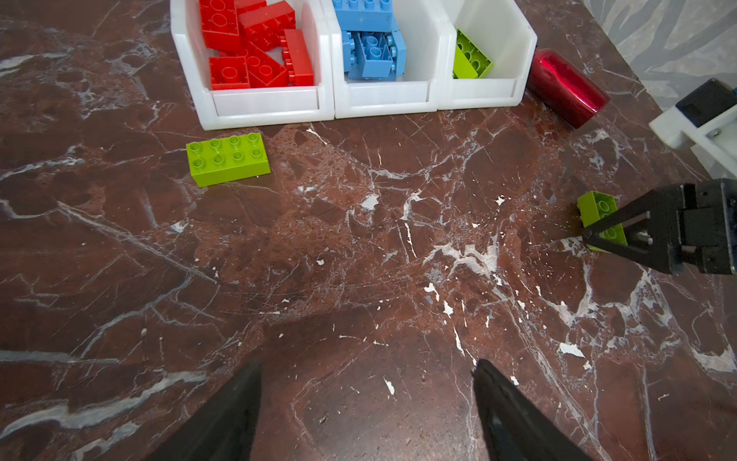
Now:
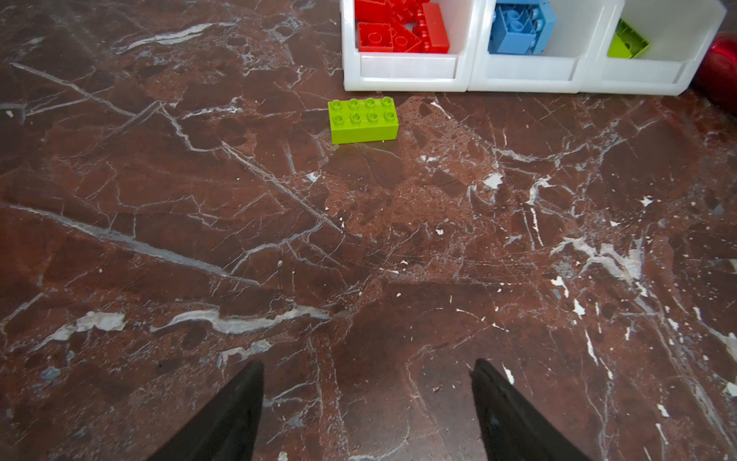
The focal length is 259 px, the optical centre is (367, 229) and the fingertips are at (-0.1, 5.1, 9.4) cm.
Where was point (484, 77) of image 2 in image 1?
[348, 105]
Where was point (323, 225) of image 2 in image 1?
[194, 279]
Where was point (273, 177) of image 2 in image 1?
[129, 235]
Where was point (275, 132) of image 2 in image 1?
[129, 182]
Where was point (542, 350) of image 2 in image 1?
[418, 355]
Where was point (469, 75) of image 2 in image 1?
[333, 104]
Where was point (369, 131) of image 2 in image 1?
[237, 171]
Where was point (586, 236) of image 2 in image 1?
[452, 241]
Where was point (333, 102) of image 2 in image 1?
[191, 144]
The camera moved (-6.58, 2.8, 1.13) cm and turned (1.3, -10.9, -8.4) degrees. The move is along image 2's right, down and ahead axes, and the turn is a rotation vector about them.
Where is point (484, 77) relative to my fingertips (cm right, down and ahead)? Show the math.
Same point in image 1: (348, 105)
Lens distortion: small
Without the rotation = (348, 105) rotated by (-1.3, 10.9, 8.4) degrees = (415, 113)
Shift in x = 415 − 484 = -69 px
Pixels from centre = 415 − 367 = 48 px
Depth = (focal length × move right − pixels from centre × move ahead) / shift = (259 × (-6.58) − 48 × 1.13) / (-69) = (-1704.22 − 54.24) / (-69) = -1758.46 / (-69) = 25.5 cm
Right of the camera ≈ 11.6 cm
Down from the camera ≈ -14.1 cm
Offset = (right, down, depth) − fingertips = (11.6, -14.1, 25.5) − (-0.1, 5.1, 9.4) = (11.7, -19.2, 16.1) cm
Would closing now pinch that exact spot? no
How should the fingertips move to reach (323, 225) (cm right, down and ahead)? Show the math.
Same point in image 1: (194, 279)
Lens distortion: small
Without the rotation = (194, 279) rotated by (-1.3, 10.9, 8.4) degrees = (252, 260)
Shift in x = 252 − 323 = -71 px
Pixels from centre = 252 − 367 = -115 px
Depth = (focal length × move right − pixels from centre × move ahead) / shift = (259 × (-6.58) − (-115) × 1.13) / (-71) = (-1704.22 − (-129.95)) / (-71) = -1574.27 / (-71) = 22.2 cm
Right of the camera = (x − centre x) × depth / focal length = (323 − 367) × 22.2 / 259 = -3.8 cm
Down from the camera = (y − centre y) × depth / focal length = (225 − 229) × 22.2 / 259 = -0.3 cm
Offset = (right, down, depth) − fingertips = (-3.8, -0.3, 22.2) − (-0.1, 5.1, 9.4) = (-3.7, -5.4, 12.8) cm
Would closing now pinch that exact spot? no
